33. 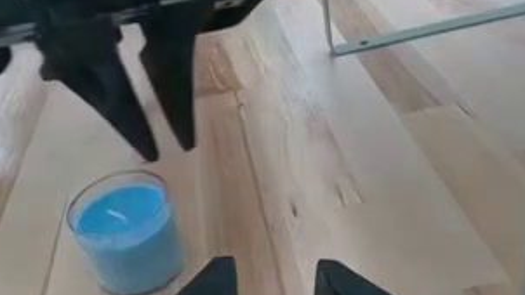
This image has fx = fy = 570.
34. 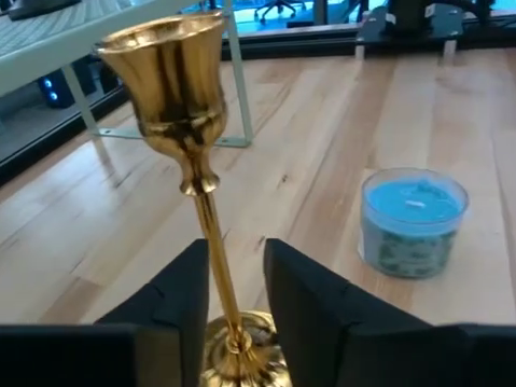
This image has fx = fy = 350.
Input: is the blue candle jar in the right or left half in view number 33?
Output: Left.
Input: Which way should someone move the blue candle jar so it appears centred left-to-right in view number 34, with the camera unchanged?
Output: Left.
